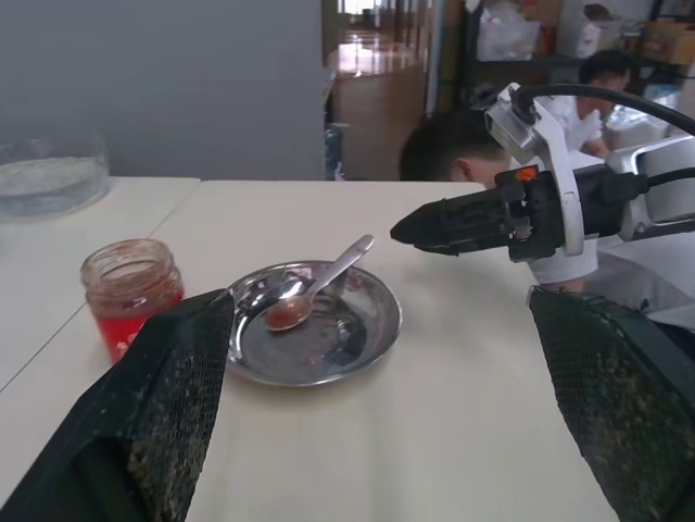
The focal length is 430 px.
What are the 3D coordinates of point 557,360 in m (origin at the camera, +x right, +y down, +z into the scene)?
(0.044, 0.020, 0.089)

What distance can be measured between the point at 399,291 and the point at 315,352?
0.10 metres

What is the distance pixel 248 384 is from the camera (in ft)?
0.94

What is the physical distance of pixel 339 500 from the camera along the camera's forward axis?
220 mm

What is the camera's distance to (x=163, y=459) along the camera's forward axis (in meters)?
0.06

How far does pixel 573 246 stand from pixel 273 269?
219 mm

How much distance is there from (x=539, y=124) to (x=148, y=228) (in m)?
0.42

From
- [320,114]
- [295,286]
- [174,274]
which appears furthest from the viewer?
[320,114]

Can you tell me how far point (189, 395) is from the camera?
0.07 m

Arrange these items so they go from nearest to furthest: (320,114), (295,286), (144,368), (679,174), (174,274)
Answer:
(144,368) < (679,174) < (174,274) < (295,286) < (320,114)

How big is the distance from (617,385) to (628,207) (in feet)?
0.73

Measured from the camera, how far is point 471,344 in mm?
315

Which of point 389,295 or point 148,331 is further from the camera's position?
point 389,295

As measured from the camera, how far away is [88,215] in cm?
52.7

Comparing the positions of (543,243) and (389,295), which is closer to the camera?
(543,243)

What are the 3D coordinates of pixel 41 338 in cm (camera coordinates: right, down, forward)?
(-23.3, 5.5, 32.7)

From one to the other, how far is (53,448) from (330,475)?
0.654 feet

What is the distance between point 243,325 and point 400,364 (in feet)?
0.39

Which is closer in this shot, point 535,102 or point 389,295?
point 535,102

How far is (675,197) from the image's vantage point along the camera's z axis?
0.23 metres

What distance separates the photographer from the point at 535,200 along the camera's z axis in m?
0.26

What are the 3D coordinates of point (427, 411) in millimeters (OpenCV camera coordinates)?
(51, 90, 266)

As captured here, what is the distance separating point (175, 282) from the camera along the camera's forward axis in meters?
0.28
